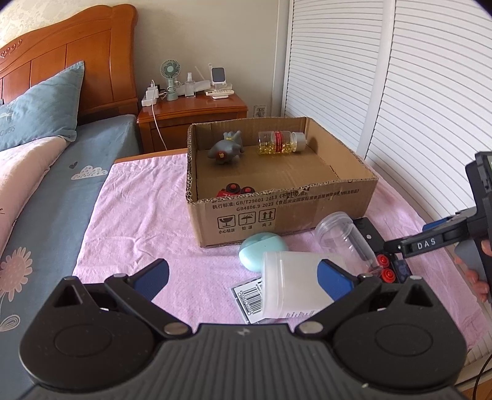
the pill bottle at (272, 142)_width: 4.3 cm.
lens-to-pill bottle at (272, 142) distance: 41.1 cm.
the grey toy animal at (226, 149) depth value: 37.4 cm.
